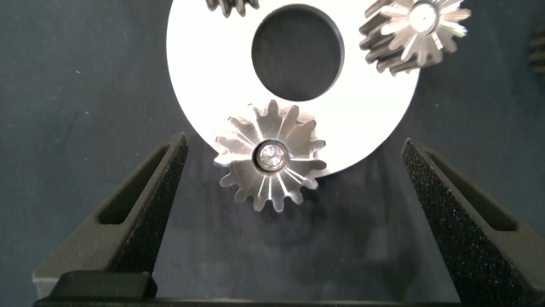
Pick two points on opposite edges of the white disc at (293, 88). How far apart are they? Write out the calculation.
Real span ≈ 13.4 cm
Opposite edges: (174, 88), (414, 88)
Span in the image = 414 − 174 = 240 px
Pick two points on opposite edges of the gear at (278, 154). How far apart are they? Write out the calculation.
Real span ≈ 4.0 cm
Opposite edges: (223, 177), (313, 140)
Span in the image = √((313 − 223)² + (177 − 140)²) = 97 px
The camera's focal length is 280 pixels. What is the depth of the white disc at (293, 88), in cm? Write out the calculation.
Depth = focal length × real span / span in the image = 280 × 13.4 / 240 = 15.6 cm
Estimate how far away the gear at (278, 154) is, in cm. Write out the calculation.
Depth = focal length × real span / span in the image = 280 × 4.0 / 97 = 11.5 cm
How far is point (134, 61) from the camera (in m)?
0.151
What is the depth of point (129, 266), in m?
0.072
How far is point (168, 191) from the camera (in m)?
0.101
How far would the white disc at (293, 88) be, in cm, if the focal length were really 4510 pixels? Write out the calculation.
Depth = focal length × real span / span in the image = 4510 × 13.4 / 240 = 251.8 cm
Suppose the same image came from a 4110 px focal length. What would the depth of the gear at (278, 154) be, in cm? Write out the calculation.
Depth = focal length × real span / span in the image = 4110 × 4.0 / 97 = 169.5 cm
